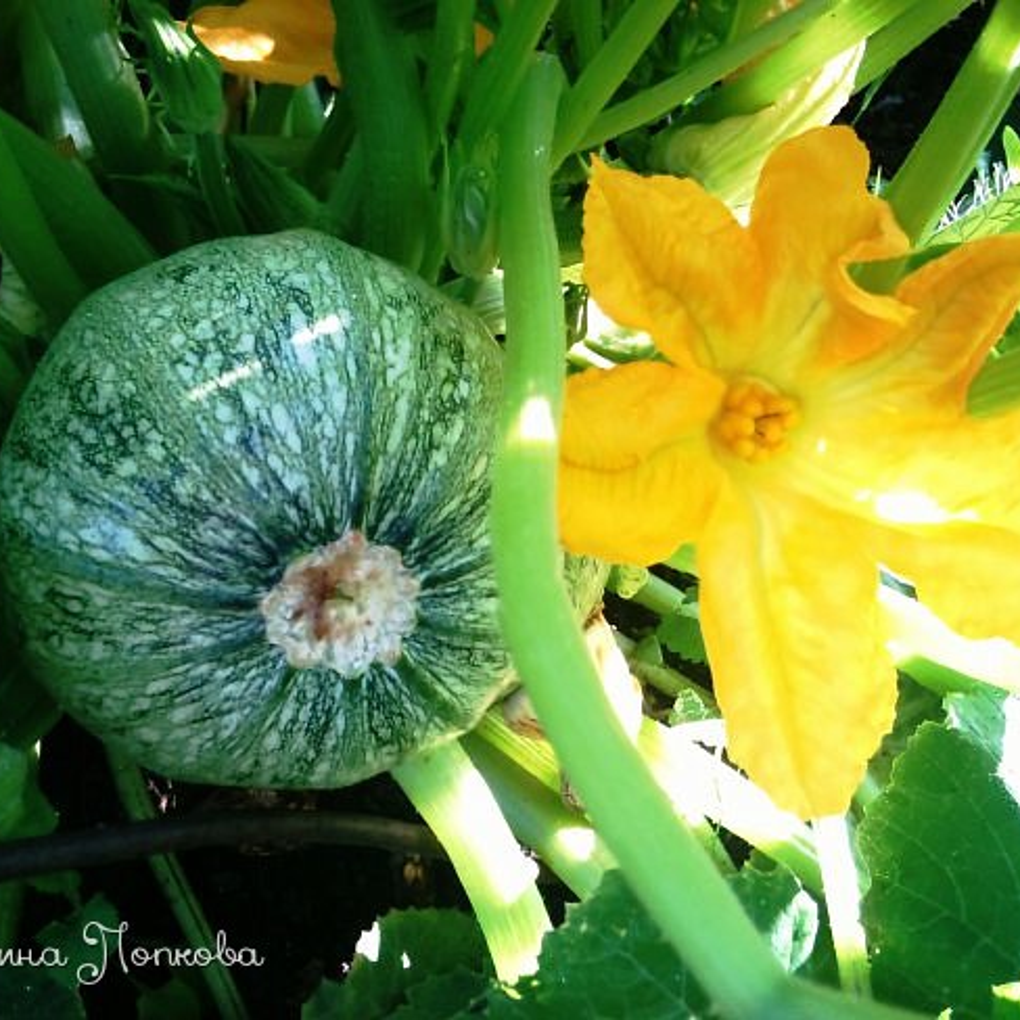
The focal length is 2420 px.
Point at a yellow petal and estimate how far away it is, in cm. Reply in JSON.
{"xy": [795, 651], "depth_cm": 62.5}
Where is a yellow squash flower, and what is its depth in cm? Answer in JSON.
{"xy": [830, 448], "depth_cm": 64.7}
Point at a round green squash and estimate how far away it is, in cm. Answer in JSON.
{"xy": [260, 515], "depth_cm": 60.9}
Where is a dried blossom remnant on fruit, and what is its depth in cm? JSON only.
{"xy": [343, 607], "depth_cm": 62.2}
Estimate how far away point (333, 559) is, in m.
0.618
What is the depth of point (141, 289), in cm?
62.9
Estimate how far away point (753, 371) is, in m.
0.647
